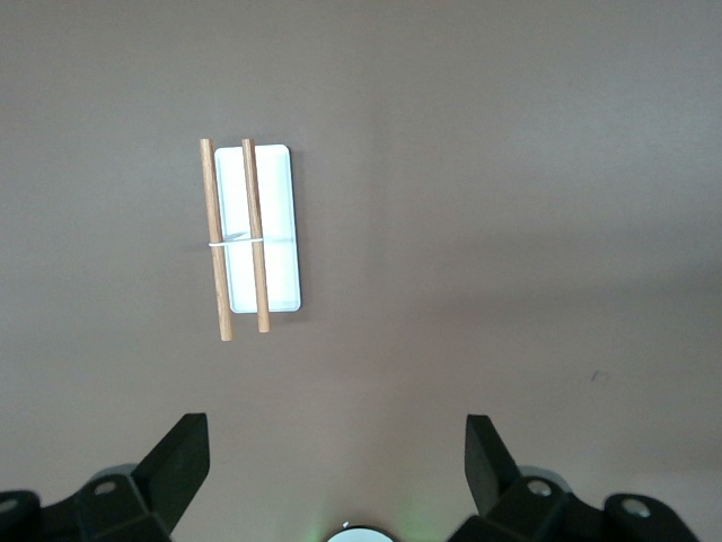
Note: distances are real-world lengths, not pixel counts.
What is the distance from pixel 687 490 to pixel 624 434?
5.75 inches

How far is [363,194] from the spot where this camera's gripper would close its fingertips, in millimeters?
499

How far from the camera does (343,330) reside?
0.667 meters

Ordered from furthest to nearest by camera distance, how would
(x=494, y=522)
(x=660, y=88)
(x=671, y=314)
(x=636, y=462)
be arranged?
(x=636, y=462), (x=671, y=314), (x=660, y=88), (x=494, y=522)

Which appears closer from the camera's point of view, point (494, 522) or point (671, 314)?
point (494, 522)

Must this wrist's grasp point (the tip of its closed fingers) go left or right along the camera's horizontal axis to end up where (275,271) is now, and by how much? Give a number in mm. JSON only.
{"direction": "left", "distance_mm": 120}

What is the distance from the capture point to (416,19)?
58.7 cm

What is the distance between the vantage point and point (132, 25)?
598 millimetres

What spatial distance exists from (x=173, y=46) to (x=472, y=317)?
0.575 m

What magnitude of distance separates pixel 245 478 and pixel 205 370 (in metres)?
0.194

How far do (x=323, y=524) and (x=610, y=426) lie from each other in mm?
494

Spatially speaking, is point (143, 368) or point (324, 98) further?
point (143, 368)

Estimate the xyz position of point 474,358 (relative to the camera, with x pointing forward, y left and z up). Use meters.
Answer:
(0.670, -0.168, -0.127)

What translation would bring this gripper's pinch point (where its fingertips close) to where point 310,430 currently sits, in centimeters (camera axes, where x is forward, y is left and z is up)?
(53.5, 7.6, -18.6)

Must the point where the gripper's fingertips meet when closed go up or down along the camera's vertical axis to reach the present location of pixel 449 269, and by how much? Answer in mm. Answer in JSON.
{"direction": "up", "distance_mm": 72}

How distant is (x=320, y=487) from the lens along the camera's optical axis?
2.350 feet

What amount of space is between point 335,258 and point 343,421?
0.861 ft

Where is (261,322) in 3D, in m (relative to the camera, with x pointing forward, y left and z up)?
(0.560, 0.132, -0.059)

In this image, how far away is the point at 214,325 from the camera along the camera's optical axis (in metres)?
0.672

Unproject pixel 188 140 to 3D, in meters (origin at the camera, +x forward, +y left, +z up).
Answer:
(0.624, 0.252, 0.194)

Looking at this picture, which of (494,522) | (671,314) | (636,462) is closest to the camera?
(494,522)

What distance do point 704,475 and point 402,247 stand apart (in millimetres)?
609

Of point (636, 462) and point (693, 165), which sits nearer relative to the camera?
point (693, 165)

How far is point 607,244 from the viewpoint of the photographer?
24.94 inches

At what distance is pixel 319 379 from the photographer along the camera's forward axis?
68.3 cm

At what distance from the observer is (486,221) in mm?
632

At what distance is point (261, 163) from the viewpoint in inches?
24.30
